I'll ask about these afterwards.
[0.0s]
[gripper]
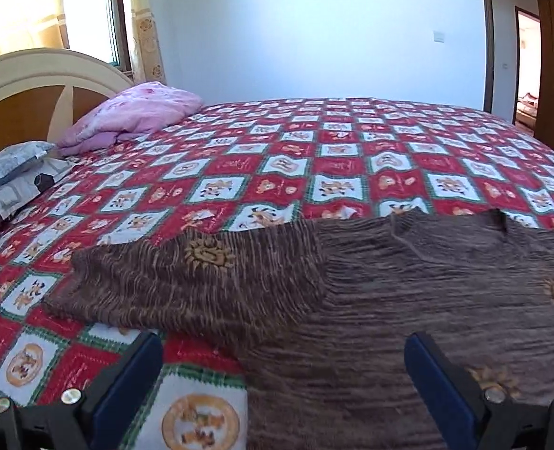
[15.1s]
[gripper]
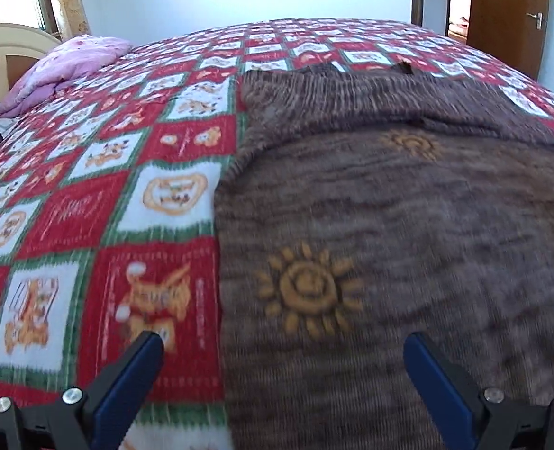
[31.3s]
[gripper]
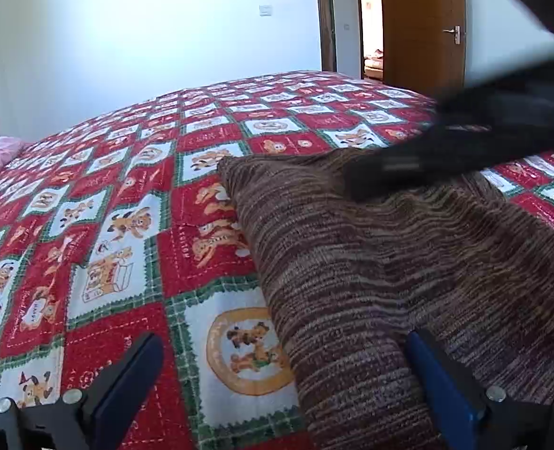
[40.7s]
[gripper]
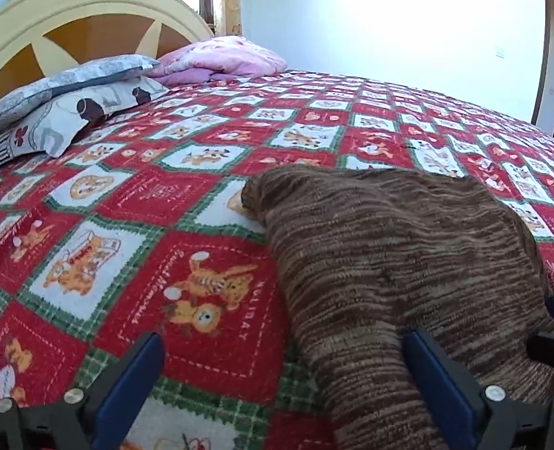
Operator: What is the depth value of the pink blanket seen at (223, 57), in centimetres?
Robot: Around 93.7 cm.
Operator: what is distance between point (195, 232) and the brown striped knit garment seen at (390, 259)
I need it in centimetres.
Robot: Around 12.4 cm.
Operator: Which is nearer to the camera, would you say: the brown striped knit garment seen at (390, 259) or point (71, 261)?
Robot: The brown striped knit garment seen at (390, 259).
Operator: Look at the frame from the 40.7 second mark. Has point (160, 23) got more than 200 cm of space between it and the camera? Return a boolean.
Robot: False
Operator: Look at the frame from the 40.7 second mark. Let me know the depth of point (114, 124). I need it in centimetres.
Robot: Around 51.9 cm.
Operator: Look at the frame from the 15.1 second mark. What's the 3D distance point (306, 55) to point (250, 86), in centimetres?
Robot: Around 23.0 cm.
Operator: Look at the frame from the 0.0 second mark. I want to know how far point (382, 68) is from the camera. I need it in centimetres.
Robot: Around 183.9 cm.
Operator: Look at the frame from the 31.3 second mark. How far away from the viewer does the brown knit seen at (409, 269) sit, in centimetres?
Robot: Around 14.5 cm.
